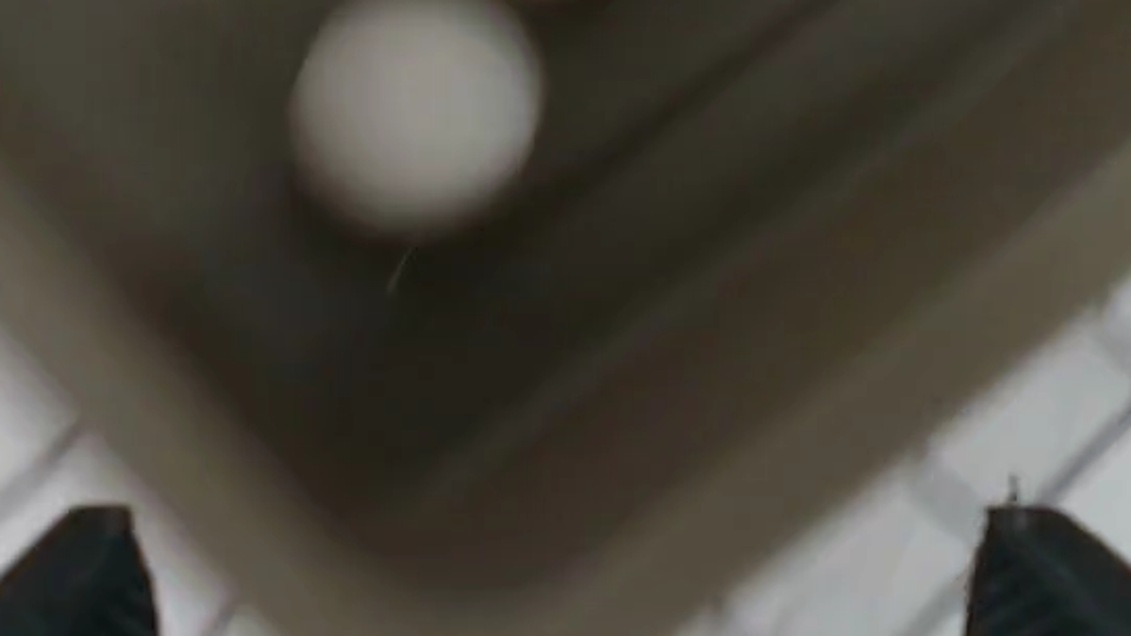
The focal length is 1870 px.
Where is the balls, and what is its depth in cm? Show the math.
Pixel: (416, 104)
Endpoints: (307, 56), (526, 157)
Apparent size = √((526 - 307)² + (157 - 56)²) = 241 px
Actual size ≈ 4.0 cm
Depth = focal length · actual size / apparent size = 1870 · 4.0 / 241 = 31.0 cm
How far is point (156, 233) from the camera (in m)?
0.301
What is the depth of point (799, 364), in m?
0.249
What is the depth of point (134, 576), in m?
0.104
